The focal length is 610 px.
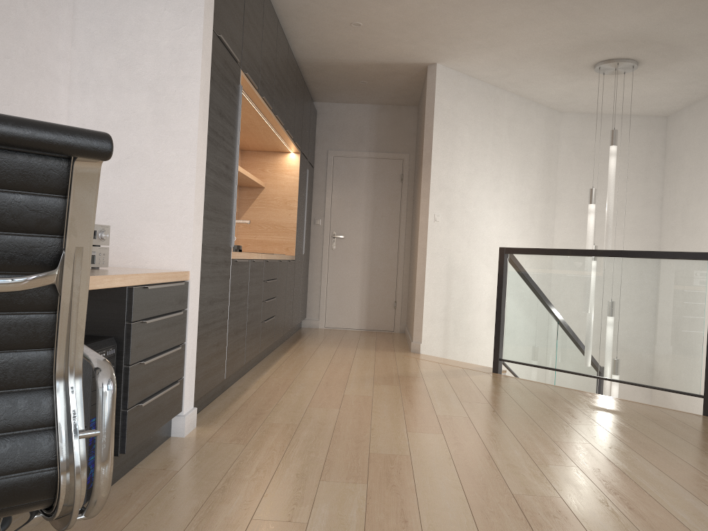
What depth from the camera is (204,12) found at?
276cm

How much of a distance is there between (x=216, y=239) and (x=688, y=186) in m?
5.50

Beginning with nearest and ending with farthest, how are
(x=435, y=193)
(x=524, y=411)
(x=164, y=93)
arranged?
1. (x=164, y=93)
2. (x=524, y=411)
3. (x=435, y=193)

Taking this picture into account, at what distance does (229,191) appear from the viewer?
3387 millimetres

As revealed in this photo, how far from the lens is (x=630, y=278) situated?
4134 mm

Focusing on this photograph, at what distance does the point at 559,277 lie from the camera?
452cm

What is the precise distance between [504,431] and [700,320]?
5.27 ft

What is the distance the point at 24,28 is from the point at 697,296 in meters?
3.89

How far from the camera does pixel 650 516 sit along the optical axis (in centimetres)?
214

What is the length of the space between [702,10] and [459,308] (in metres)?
3.15

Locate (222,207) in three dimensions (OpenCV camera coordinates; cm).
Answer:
(-70, -31, 327)

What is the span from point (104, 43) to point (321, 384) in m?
2.40

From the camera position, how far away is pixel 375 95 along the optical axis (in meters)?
6.91

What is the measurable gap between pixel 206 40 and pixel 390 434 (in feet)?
6.73

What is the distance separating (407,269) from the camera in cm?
729

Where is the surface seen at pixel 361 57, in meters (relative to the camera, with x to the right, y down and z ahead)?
(0.07, -1.91, 5.64)

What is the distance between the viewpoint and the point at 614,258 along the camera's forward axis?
4217mm

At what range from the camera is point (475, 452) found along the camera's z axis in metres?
2.77

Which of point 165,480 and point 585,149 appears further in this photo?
point 585,149

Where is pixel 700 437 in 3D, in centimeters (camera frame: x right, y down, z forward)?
(183, 91, 324)

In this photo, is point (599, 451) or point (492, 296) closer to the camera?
point (599, 451)

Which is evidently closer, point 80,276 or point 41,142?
point 41,142

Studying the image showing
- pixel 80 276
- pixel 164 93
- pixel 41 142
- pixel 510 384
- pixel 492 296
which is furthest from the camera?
pixel 492 296
